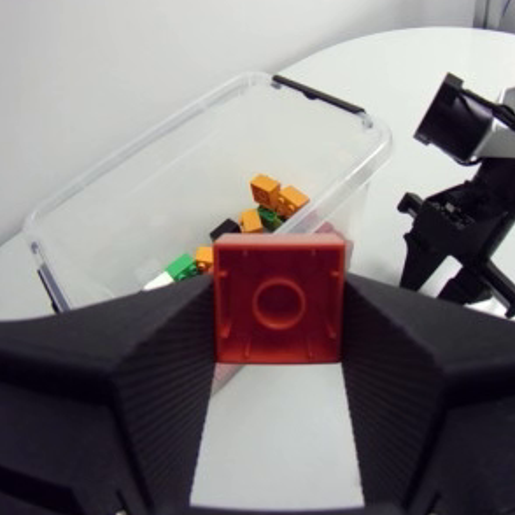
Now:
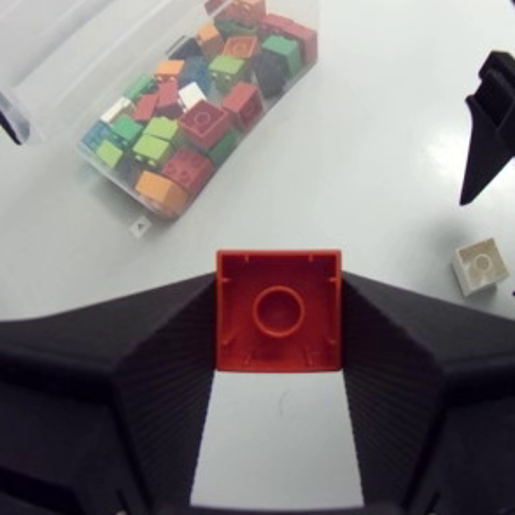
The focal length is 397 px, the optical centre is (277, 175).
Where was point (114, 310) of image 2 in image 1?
on the gripper
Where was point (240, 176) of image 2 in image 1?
hidden
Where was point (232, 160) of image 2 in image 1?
hidden
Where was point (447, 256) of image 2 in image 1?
hidden
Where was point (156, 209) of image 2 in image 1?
hidden
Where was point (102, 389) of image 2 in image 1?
on the gripper
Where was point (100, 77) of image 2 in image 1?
hidden
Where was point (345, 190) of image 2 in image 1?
hidden
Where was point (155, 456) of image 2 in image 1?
on the gripper
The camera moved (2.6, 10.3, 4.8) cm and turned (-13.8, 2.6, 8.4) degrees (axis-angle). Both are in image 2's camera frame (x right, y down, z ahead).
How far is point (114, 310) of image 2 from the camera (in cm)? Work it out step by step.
In image 1: it moves with the camera, so can't triangulate
Depth ≈ 6.6 cm
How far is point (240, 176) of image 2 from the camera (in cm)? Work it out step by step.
In image 1: hidden, so can't triangulate
Depth ≈ 33.9 cm
